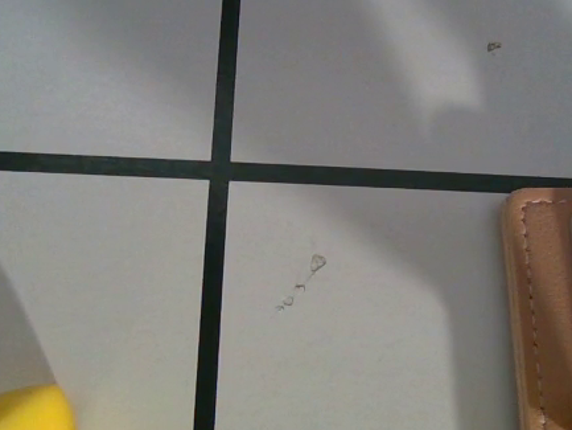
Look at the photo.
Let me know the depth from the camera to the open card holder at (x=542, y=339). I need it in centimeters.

9.6 cm.

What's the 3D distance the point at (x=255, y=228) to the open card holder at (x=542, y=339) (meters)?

0.059 m.

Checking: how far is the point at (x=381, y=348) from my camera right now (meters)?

0.100 m.

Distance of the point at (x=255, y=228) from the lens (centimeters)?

10.5 cm.

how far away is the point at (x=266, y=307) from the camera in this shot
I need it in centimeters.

10.2 cm.

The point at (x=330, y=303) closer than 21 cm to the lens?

Yes.

